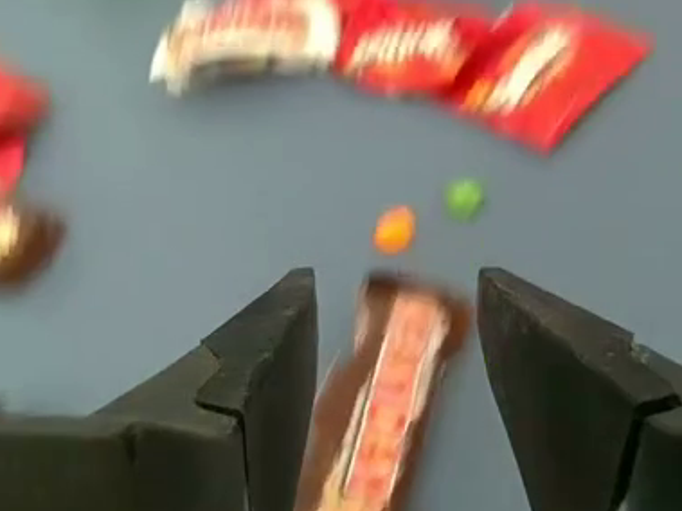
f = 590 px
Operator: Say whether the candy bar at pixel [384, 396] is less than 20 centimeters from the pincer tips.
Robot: yes
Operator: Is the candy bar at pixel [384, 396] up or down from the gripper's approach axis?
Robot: down
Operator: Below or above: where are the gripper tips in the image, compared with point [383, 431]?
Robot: above
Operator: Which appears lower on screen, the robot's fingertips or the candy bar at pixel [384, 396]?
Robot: the candy bar at pixel [384, 396]
